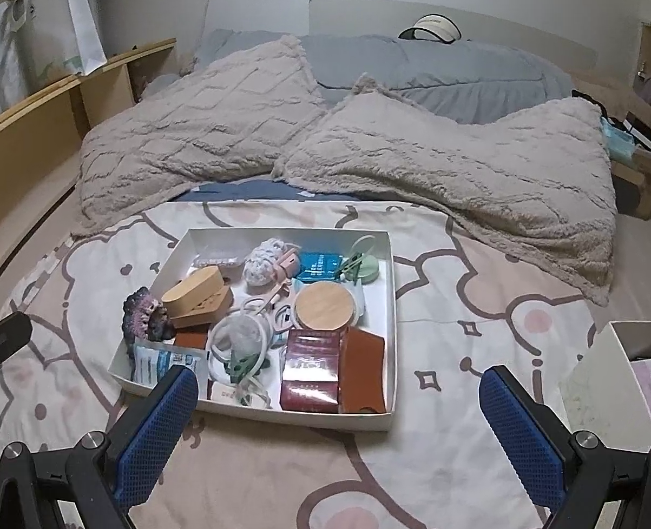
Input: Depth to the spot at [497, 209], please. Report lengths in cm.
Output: Around 47.0 centimetres.
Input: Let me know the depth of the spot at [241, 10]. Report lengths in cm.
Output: Around 95.8 centimetres.
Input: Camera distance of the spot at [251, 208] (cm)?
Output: Around 58.3 centimetres.
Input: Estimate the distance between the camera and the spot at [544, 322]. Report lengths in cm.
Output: Around 37.8 centimetres.
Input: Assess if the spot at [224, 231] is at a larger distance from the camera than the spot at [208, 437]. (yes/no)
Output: Yes.
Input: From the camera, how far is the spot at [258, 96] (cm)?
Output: Around 72.2 centimetres.
